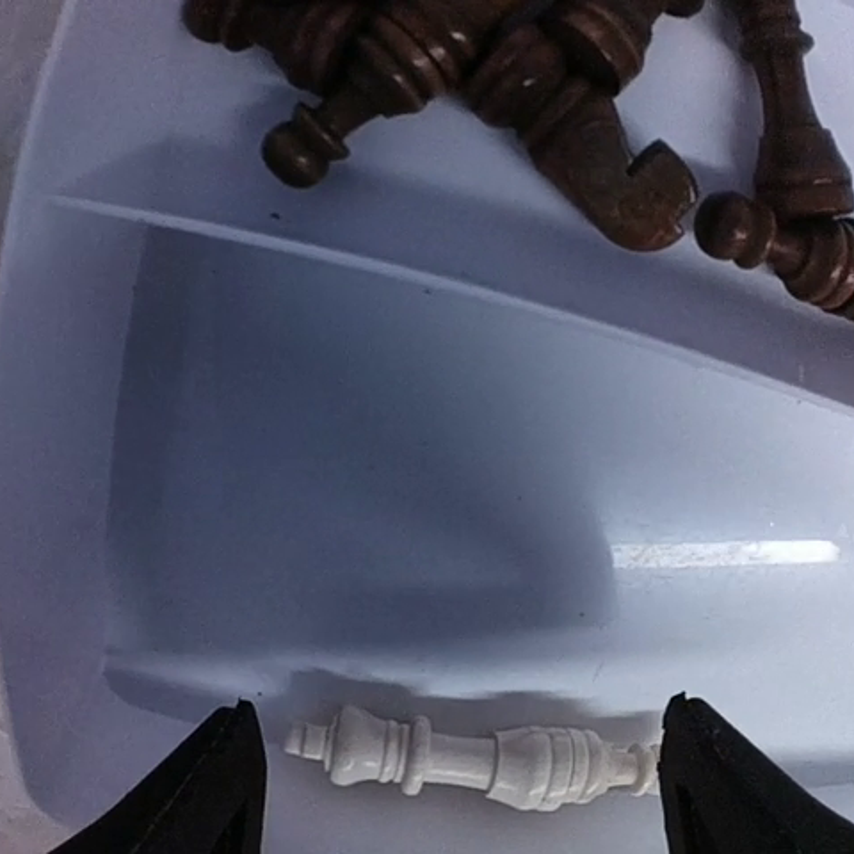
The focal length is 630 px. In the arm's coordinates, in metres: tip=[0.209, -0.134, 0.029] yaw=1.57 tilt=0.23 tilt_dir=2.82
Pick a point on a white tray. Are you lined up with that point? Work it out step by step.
White tray: at (392, 445)
Where the gripper would land: (450, 666)
Offset right in the image ≈ -0.008 m
Offset up in the image ≈ 0.044 m
Image right, in the arm's axes = (cos(yaw), sin(yaw)) = (cos(1.57), sin(1.57)) = (0.001, 1.000)
Image up, in the arm's axes = (-sin(yaw), cos(yaw)) = (-1.000, 0.001)
Move = offset right × image right + offset up × image up = -0.008 × (0.001, 1.000) + 0.044 × (-1.000, 0.001) = (-0.044, -0.008) m
Goal = tip + move = (0.209, -0.134) + (-0.044, -0.008) = (0.165, -0.142) m
Length of the move = √((-0.044)² + (-0.008)²) = 0.045 m
Lined up (within 0.02 m)? 0.045 ≥ 0.02, so no
